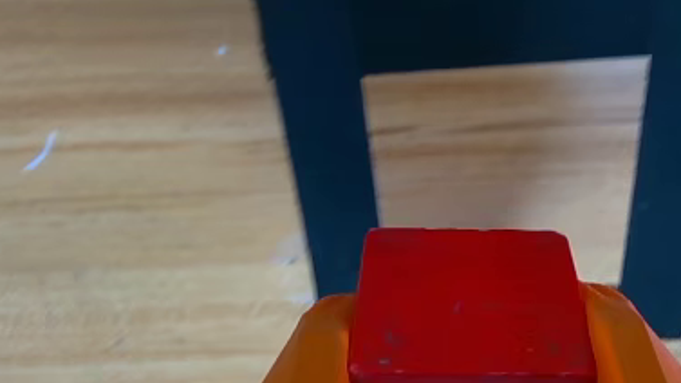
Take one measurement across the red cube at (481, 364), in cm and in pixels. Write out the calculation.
Physical size ≈ 4.0 cm
Endpoints: (347, 364), (595, 364)
Apparent size = 595 - 347 = 248 px
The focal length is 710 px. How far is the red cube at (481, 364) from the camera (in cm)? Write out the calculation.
Distance = focal length * physical size / apparent size = 710 * 4.0 / 248 = 11.5 cm
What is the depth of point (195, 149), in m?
0.17
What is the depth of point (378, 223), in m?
0.18
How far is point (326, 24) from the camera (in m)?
0.15
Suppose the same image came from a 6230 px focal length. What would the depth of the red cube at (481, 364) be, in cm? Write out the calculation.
Distance = focal length * physical size / apparent size = 6230 * 4.0 / 248 = 100.5 cm
